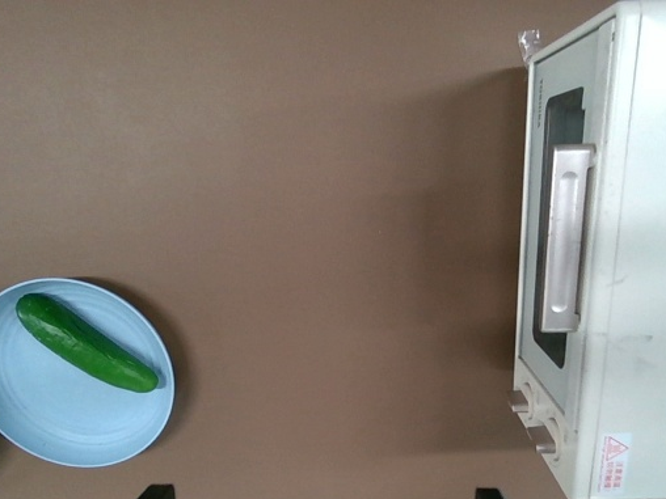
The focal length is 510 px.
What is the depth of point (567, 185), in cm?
34.4
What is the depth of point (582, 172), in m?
0.340
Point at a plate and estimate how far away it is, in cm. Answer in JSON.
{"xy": [64, 415], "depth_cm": 58.7}
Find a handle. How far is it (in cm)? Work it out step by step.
Pixel: (572, 157)
Edges: (557, 331), (574, 146)
Size in the image = sqrt((574 - 557)^2 + (331 - 146)^2) = 186 px
Real size: about 13.1 cm
Depth = focal length * real size / size in the image = 510 * 13.1 / 186 = 35.9 cm
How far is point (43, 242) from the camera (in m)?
0.533
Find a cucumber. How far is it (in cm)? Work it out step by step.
Pixel: (53, 324)
Edges: (18, 299), (145, 392)
Size in the image = sqrt((145 - 18)^2 + (392 - 299)^2) = 157 px
Real size: about 16.1 cm
Depth = focal length * real size / size in the image = 510 * 16.1 / 157 = 52.3 cm
